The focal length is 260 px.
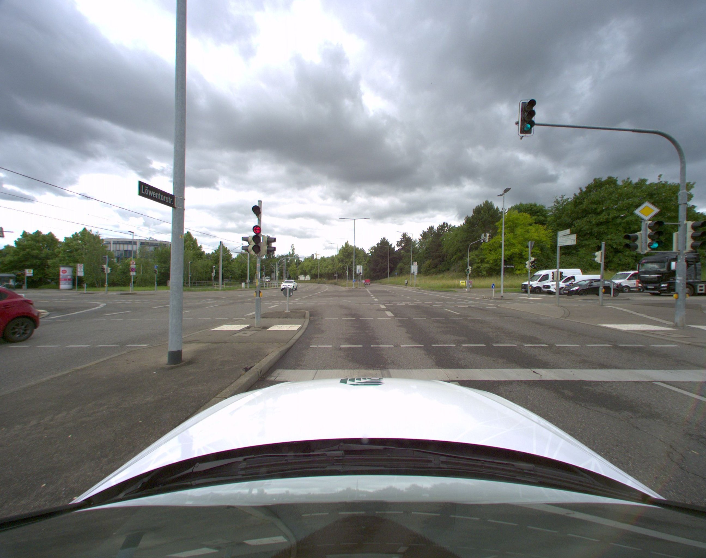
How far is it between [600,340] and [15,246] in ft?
276

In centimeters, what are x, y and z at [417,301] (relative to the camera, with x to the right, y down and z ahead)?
(396, 159, 1747)

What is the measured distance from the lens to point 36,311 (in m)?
7.03

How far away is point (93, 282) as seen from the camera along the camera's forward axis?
52636mm

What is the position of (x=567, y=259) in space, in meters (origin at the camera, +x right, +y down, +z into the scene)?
(35.27, -2.91, 44.47)

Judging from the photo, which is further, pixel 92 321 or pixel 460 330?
pixel 92 321

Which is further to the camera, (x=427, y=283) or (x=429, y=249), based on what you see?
(x=429, y=249)

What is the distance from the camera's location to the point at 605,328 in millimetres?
7833

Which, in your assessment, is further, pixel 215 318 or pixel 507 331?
pixel 215 318

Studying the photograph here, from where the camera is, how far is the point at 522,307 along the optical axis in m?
13.3

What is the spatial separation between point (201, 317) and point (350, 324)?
6366 millimetres

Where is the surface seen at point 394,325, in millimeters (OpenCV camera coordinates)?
(1172, 1532, 8504)

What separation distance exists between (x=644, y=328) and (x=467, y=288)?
2930 cm

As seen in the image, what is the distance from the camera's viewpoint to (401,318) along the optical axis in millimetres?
9857

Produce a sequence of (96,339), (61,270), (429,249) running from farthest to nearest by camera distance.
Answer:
(429,249) > (61,270) > (96,339)

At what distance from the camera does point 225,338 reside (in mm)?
6653

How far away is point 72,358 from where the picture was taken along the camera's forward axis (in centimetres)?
522

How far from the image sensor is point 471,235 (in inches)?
2111

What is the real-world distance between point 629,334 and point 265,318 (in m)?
11.1

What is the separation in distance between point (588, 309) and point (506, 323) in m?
6.78

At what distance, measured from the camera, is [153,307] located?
15.4 metres

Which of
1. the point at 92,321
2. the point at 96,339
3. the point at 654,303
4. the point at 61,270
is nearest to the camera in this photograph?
the point at 96,339

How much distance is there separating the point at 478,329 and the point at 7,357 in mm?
10875
